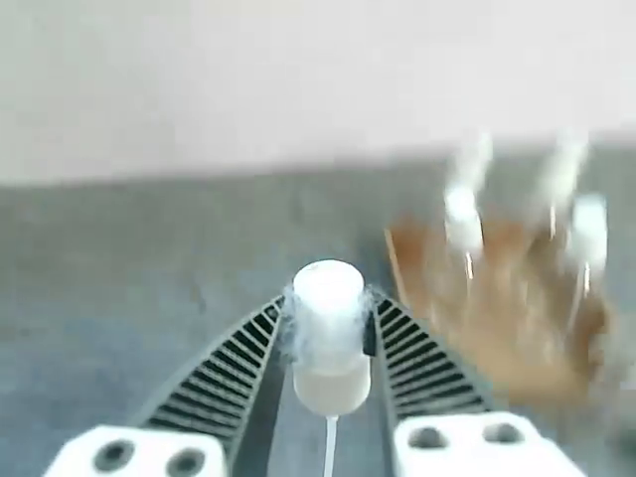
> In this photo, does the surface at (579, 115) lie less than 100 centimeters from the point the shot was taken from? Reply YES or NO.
YES
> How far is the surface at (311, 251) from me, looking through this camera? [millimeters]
453 millimeters
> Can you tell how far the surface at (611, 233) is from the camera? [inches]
17.6 inches
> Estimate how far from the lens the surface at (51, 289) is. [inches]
17.4 inches
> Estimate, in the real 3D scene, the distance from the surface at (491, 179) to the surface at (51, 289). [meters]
0.475 meters
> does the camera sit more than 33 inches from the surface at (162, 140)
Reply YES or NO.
NO
